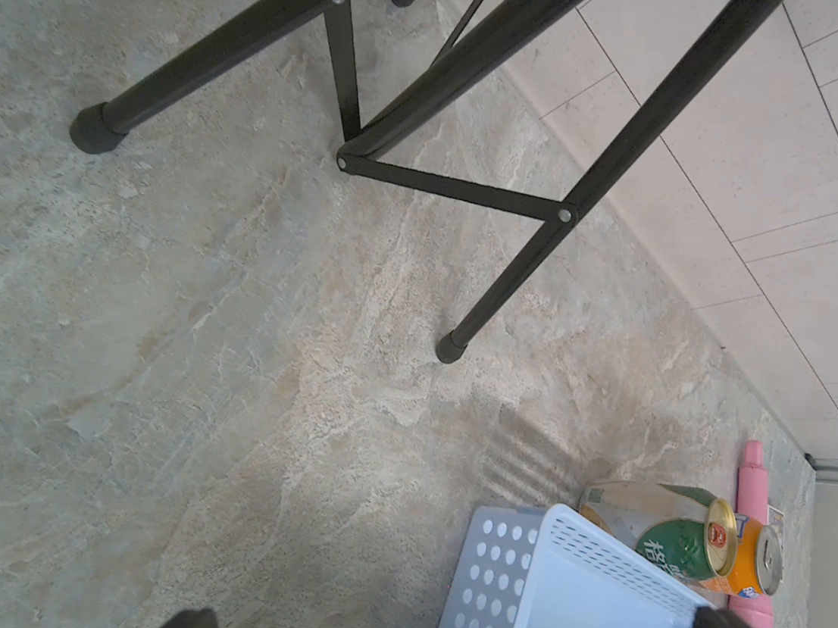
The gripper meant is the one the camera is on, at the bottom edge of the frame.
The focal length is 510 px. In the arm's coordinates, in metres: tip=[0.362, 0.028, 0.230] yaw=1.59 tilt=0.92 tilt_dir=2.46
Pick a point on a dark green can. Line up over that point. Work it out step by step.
Dark green can: pixel (673, 529)
Spot straight below the gripper: (178, 510)
Error right in the image ~ 0.317 m
Error up in the image ~ -0.030 m
Image right, in the arm's axes = (cos(yaw), sin(yaw)) = (cos(1.59), sin(1.59)) = (-0.019, 1.000)
Image up, in the arm's axes = (-sin(yaw), cos(yaw)) = (-1.000, -0.019)
Move = error right * image right + error up * image up = 0.317 * (-0.019, 1.000) + (-0.030) * (-1.000, -0.019) = (0.024, 0.318) m
Target = tip + move = (0.362, 0.028) + (0.024, 0.318) = (0.386, 0.346) m
Distance to move = sqrt(0.024**2 + 0.318**2) = 0.319 m
Already lined up (within 0.02 m)? 0.319 >= 0.02, so no
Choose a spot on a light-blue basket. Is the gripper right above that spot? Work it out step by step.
Light-blue basket: pixel (487, 594)
Spot straight below the gripper: (178, 510)
Error right in the image ~ 0.162 m
Error up in the image ~ -0.054 m
Image right, in the arm's axes = (cos(yaw), sin(yaw)) = (cos(1.59), sin(1.59)) = (-0.019, 1.000)
Image up, in the arm's axes = (-sin(yaw), cos(yaw)) = (-1.000, -0.019)
Move = error right * image right + error up * image up = 0.162 * (-0.019, 1.000) + (-0.054) * (-1.000, -0.019) = (0.051, 0.163) m
Target = tip + move = (0.362, 0.028) + (0.051, 0.163) = (0.413, 0.191) m
Distance to move = sqrt(0.051**2 + 0.163**2) = 0.171 m
Lined up (within 0.02 m)? 0.171 >= 0.02, so no
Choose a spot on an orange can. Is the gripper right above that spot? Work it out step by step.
Orange can: pixel (748, 569)
Spot straight below the gripper: (178, 510)
Error right in the image ~ 0.409 m
Error up in the image ~ -0.068 m
Image right, in the arm's axes = (cos(yaw), sin(yaw)) = (cos(1.59), sin(1.59)) = (-0.019, 1.000)
Image up, in the arm's axes = (-sin(yaw), cos(yaw)) = (-1.000, -0.019)
Move = error right * image right + error up * image up = 0.409 * (-0.019, 1.000) + (-0.068) * (-1.000, -0.019) = (0.060, 0.410) m
Target = tip + move = (0.362, 0.028) + (0.060, 0.410) = (0.422, 0.438) m
Distance to move = sqrt(0.060**2 + 0.410**2) = 0.414 m
Lined up (within 0.02 m)? 0.414 >= 0.02, so no
